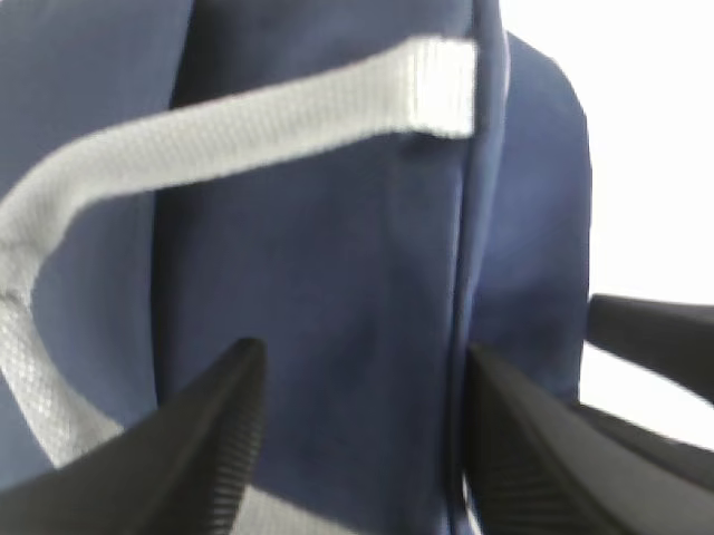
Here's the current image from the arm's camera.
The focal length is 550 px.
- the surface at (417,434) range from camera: 11 centimetres
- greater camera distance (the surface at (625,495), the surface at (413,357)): the surface at (413,357)
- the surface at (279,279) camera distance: 12 centimetres
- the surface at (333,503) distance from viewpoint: 12 centimetres
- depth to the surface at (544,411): 9 centimetres
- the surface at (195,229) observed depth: 12 centimetres
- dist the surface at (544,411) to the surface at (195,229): 8 centimetres
